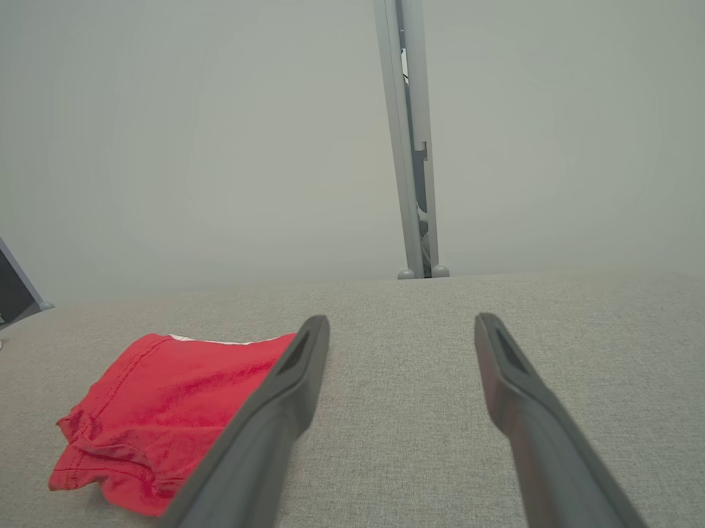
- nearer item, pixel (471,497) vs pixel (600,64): pixel (471,497)
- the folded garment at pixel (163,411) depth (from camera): 11 inches
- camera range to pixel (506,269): 30 inches
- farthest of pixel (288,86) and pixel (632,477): pixel (288,86)
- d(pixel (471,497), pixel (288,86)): 27 inches
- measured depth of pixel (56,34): 28 inches
